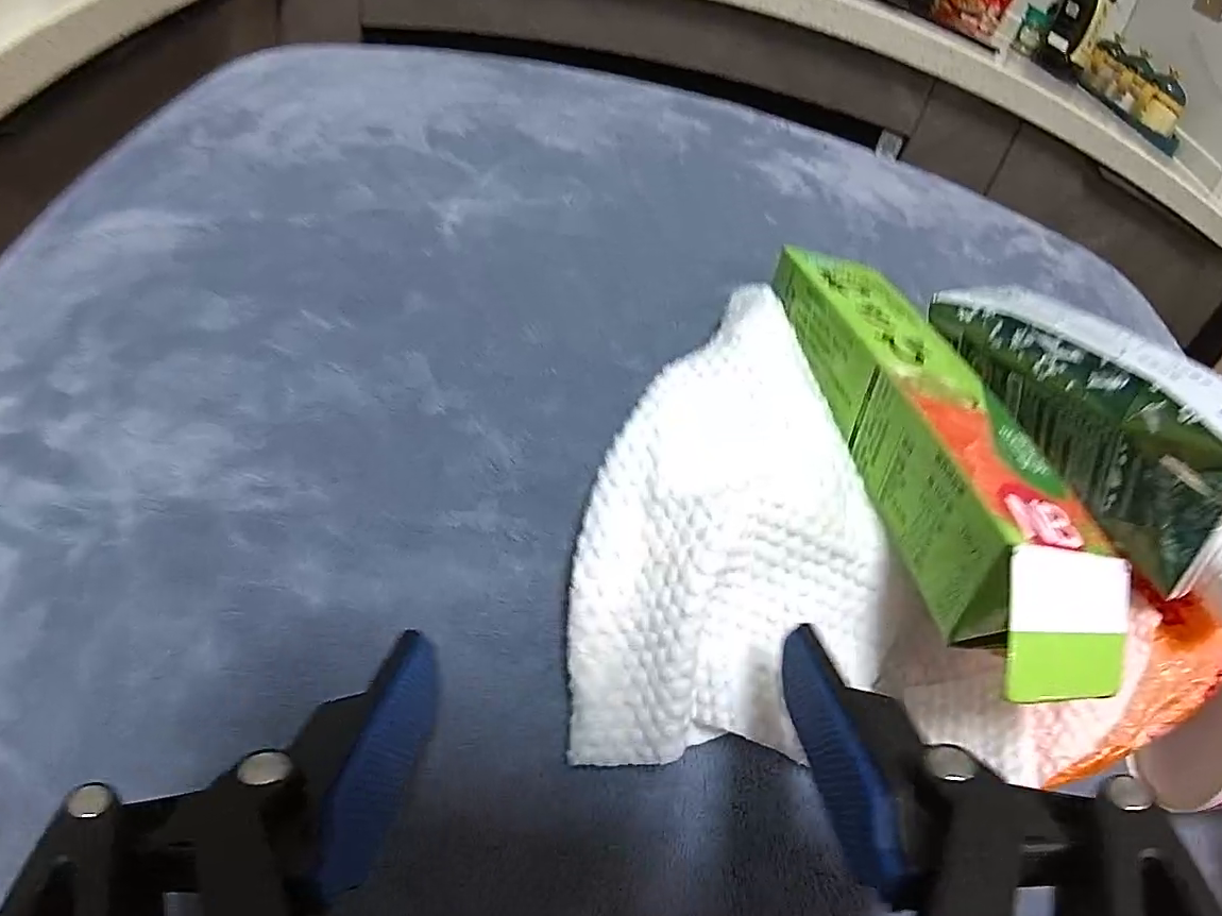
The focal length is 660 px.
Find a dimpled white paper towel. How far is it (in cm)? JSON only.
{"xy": [729, 527], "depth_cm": 12.7}
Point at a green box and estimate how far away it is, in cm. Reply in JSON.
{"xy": [1013, 566], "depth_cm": 9.1}
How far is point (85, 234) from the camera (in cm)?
18.6
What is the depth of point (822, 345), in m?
0.169
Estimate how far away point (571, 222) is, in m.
0.234
